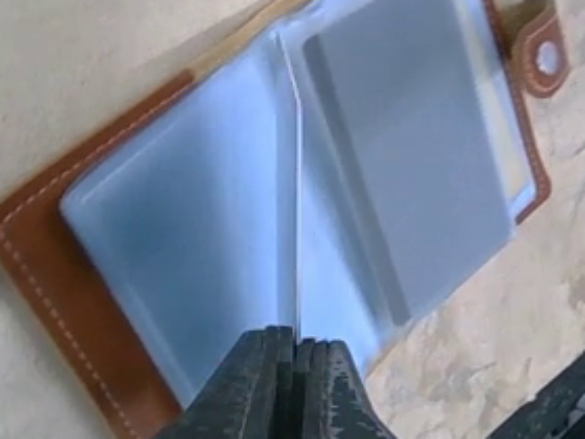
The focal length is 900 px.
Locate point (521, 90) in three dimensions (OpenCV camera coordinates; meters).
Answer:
(0.070, -0.039, 0.272)

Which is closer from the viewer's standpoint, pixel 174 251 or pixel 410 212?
pixel 174 251

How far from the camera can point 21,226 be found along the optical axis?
0.578 ft

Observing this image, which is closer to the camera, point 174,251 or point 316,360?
point 316,360

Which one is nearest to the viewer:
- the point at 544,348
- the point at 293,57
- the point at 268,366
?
the point at 268,366

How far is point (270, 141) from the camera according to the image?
21.0 cm

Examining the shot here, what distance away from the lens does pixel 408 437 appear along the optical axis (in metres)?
0.275

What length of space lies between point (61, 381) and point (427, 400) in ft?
0.398

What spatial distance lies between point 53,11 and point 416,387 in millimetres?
155

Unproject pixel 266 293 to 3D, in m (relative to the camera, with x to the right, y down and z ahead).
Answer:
(-0.006, 0.018, 0.215)

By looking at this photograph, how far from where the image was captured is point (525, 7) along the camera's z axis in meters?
0.264

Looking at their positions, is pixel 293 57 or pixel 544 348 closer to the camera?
pixel 293 57

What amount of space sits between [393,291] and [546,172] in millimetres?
77

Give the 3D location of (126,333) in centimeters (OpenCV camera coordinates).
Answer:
(-3.5, 2.4, 19.4)

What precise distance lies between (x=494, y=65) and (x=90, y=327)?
0.460 ft

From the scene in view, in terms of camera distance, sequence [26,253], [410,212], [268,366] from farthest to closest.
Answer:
[410,212] → [26,253] → [268,366]

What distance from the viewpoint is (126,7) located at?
0.196 metres

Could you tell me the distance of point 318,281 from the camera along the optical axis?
228 millimetres

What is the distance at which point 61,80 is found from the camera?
189 millimetres

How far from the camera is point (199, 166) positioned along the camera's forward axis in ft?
0.645

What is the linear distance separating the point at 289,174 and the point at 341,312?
0.042m

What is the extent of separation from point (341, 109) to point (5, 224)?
8.7 cm

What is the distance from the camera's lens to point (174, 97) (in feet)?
0.640
